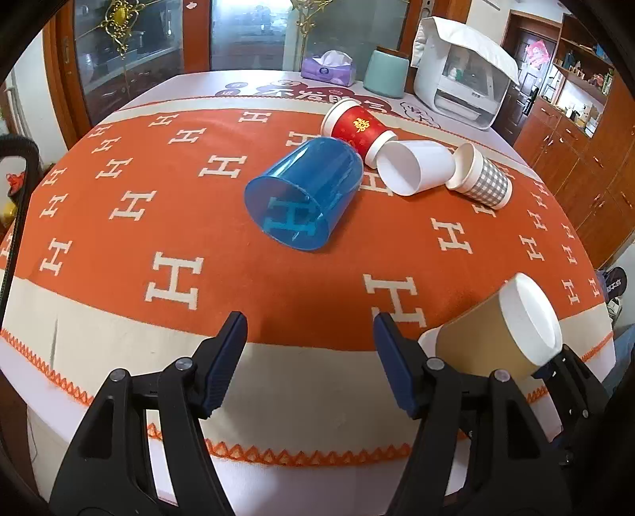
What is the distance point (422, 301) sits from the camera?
0.611ft

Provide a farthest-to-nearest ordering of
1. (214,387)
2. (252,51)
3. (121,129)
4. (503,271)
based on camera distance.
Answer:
(252,51), (121,129), (503,271), (214,387)

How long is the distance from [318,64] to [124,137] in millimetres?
506

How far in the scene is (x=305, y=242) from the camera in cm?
19.4

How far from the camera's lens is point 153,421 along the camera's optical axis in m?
0.104

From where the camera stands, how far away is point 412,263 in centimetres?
20.8

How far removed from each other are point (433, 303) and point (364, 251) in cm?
7.7

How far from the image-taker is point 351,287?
18.7 cm

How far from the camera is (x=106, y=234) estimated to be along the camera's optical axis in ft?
0.601

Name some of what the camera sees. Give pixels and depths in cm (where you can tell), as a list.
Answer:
- red cup [356,129]: 25.8 cm
- white appliance [460,75]: 44.3 cm
- white cup [413,167]: 23.4 cm
- blue plastic cup [306,194]
- grey checked cup [480,179]: 24.6 cm
- orange cloth [198,246]: 19.1 cm

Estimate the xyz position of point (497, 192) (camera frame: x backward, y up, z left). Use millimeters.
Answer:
(-251, 77, -247)

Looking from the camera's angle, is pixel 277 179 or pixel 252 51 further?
pixel 252 51

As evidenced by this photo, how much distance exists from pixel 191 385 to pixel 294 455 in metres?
0.094

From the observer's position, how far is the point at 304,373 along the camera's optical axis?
5.66 inches

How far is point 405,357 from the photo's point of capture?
3.27 inches

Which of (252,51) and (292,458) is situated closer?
(292,458)

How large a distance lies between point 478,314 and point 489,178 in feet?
0.754

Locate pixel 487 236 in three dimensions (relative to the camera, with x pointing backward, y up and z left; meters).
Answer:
(-0.250, 0.017, -0.220)
